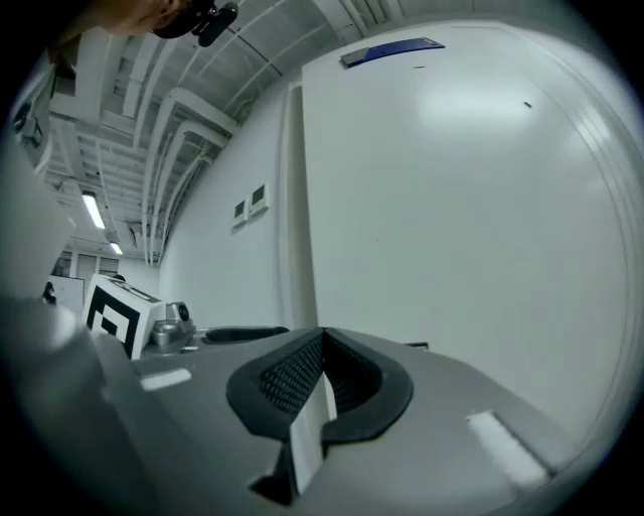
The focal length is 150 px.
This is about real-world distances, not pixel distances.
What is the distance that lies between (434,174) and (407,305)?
0.509 ft

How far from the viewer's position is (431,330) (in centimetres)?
13.1

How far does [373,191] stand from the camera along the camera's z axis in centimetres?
17.8

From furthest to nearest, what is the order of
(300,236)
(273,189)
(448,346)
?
(273,189), (300,236), (448,346)

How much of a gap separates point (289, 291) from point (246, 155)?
0.598 m

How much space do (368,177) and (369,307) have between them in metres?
0.162

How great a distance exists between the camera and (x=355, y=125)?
201mm

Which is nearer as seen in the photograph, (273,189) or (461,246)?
(461,246)

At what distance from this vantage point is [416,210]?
0.153m

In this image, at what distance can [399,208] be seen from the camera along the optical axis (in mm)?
162

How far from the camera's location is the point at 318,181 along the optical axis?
218 mm

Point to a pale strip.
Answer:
(308, 439)

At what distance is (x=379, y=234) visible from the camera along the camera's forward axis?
169 millimetres

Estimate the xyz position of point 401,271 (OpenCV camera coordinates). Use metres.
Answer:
(0.082, 0.019, 0.154)

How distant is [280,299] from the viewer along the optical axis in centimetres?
31.4

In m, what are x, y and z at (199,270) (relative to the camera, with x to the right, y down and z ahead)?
(-0.643, 0.085, 0.642)

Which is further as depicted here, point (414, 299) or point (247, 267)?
point (247, 267)

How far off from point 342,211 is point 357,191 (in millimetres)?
32
